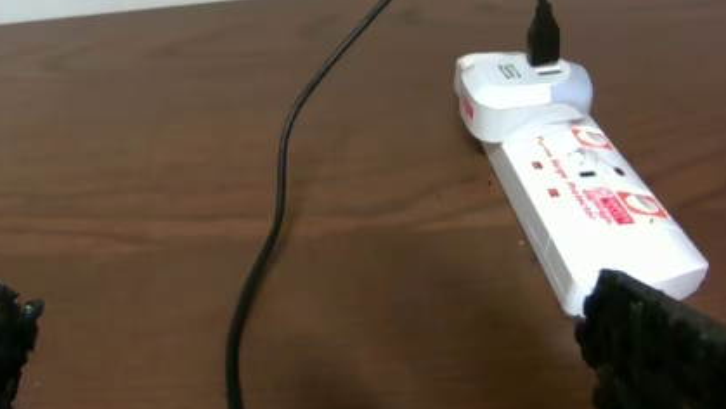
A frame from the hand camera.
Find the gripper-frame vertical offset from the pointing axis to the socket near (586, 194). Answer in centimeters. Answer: Down by 7.7 cm
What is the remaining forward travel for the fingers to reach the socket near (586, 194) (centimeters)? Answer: 17.3 cm
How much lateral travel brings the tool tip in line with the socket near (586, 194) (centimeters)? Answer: Right by 14.9 cm
